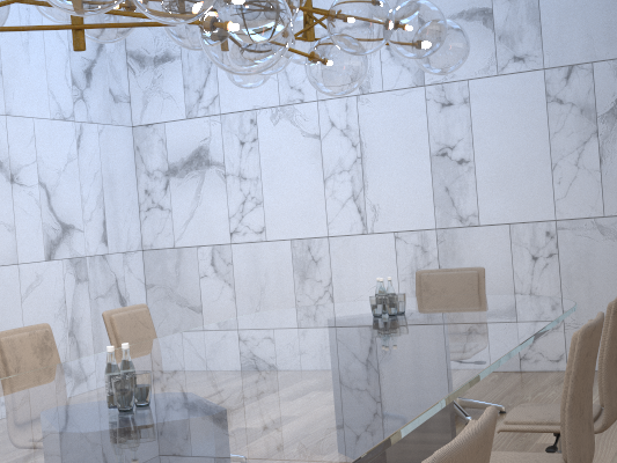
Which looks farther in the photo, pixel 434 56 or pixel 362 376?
pixel 434 56

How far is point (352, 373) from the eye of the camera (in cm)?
390

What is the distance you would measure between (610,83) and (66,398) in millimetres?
6087

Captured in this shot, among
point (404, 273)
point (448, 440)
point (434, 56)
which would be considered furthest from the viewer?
point (404, 273)

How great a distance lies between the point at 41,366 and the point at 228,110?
5072 mm

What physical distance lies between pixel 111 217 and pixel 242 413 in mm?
6790

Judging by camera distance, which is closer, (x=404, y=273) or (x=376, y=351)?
(x=376, y=351)

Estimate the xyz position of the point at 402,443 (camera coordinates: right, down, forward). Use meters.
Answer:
(0.52, 1.19, 5.80)

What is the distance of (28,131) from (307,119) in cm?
255

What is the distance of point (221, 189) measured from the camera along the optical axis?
32.4 ft

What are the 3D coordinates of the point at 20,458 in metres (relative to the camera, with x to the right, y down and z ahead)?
(-0.79, 0.63, 2.75)

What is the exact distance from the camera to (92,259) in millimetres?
9393

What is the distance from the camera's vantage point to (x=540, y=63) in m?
8.72

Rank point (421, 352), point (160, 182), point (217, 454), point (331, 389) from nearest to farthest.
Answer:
point (217, 454) < point (331, 389) < point (421, 352) < point (160, 182)

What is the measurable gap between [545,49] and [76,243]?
172 inches

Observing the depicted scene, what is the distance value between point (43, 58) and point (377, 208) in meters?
3.26

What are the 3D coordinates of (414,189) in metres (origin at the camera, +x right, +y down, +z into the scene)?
(0.92, -0.37, 9.17)

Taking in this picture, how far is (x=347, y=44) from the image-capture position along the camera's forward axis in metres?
4.37

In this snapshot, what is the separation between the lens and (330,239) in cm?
947

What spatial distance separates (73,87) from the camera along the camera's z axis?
9.32m

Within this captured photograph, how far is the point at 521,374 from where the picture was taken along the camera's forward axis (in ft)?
28.7

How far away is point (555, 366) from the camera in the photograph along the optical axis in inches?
346

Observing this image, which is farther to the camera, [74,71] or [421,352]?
[74,71]
